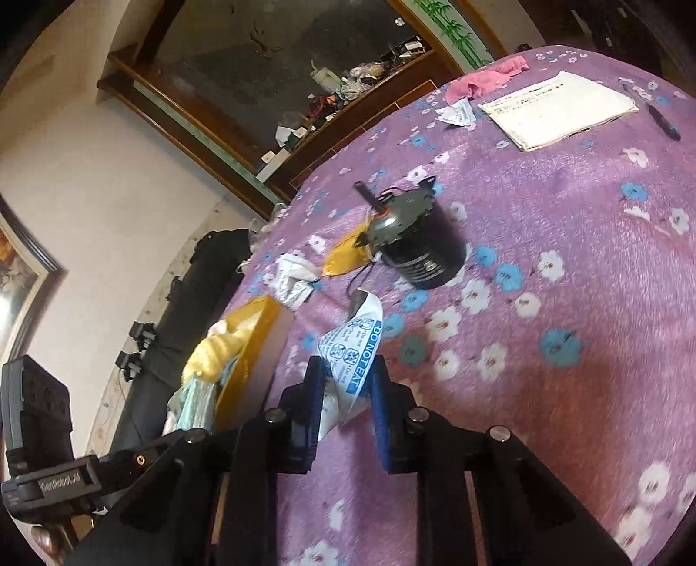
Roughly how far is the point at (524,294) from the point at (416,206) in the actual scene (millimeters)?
91 millimeters
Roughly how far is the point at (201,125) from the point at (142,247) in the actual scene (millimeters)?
826 millimeters
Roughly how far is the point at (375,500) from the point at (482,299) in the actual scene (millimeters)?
138 millimeters
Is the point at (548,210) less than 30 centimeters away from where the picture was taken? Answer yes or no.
yes
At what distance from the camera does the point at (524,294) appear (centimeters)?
13.3 centimeters
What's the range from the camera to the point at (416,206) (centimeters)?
17.1 centimeters
